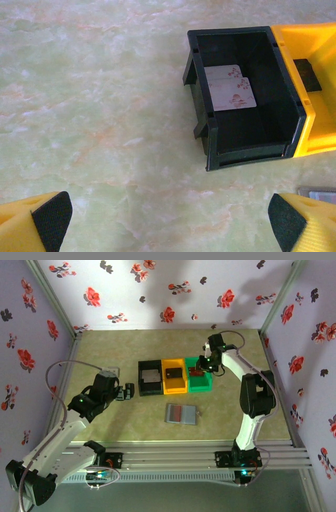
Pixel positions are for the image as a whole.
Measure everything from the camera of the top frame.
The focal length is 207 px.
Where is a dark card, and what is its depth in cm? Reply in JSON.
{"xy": [307, 73], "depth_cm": 34.9}
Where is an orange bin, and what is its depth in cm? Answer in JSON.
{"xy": [315, 141], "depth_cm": 27.0}
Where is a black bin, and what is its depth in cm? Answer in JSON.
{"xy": [247, 152], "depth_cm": 25.9}
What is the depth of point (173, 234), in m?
0.258
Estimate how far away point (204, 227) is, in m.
0.263
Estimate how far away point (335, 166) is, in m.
0.305
